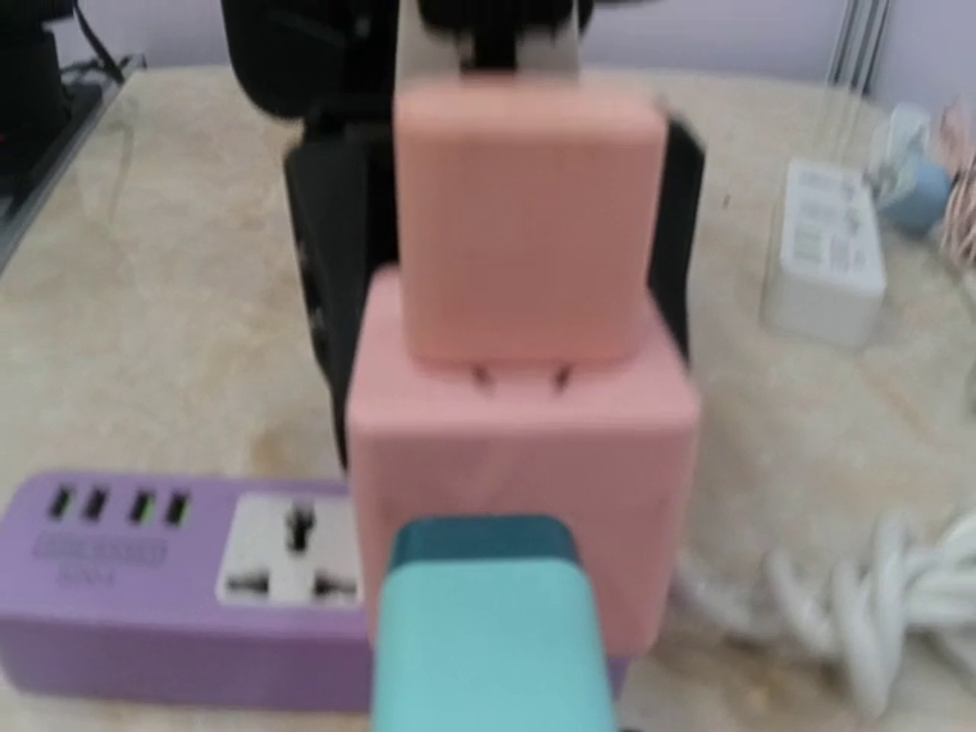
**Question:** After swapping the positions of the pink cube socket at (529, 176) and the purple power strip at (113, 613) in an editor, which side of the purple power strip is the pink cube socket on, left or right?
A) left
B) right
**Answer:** A

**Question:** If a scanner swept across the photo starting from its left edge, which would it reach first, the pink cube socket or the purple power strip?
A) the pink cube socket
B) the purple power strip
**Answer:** B

